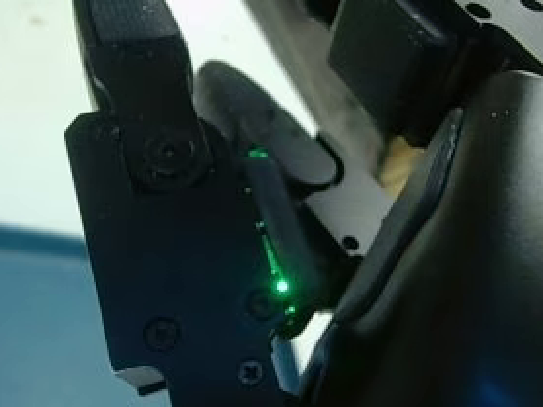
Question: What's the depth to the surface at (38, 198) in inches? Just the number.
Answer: 11.1

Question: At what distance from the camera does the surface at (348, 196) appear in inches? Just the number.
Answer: 4.0

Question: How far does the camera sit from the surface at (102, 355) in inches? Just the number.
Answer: 10.7

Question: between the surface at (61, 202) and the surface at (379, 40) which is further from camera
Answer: surface at (61, 202)

